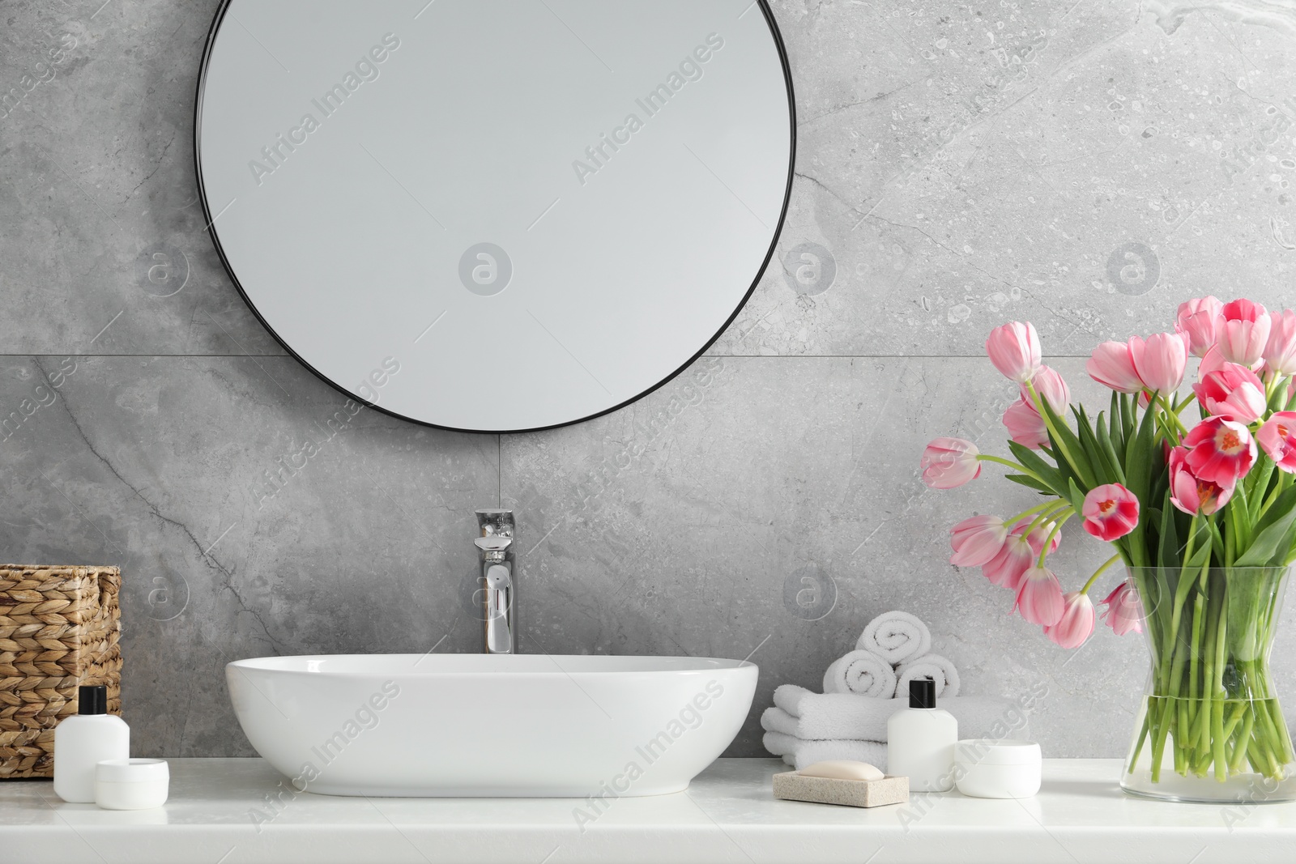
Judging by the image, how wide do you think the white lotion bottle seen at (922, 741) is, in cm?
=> 6.8 centimeters
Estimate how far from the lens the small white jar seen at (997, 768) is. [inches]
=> 56.7 inches
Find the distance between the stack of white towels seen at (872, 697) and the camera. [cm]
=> 158.8 centimeters
